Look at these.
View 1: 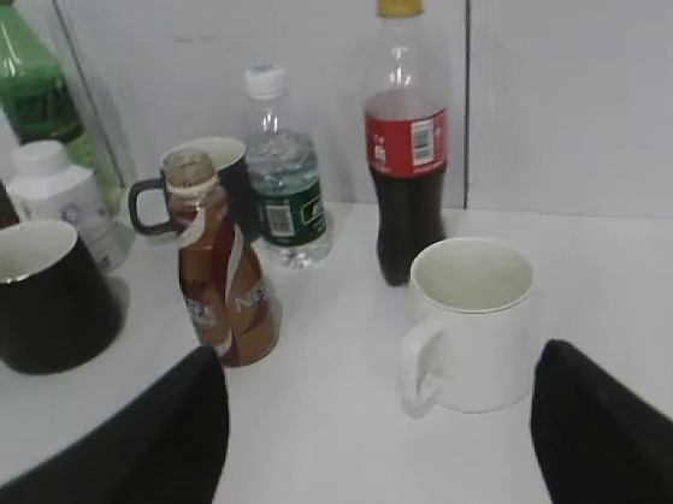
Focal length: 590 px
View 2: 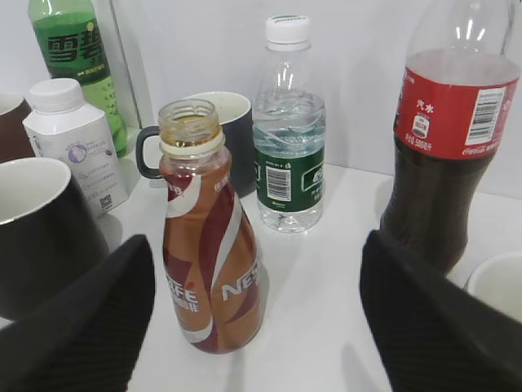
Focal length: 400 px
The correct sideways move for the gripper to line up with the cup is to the left.
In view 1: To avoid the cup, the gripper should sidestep left.
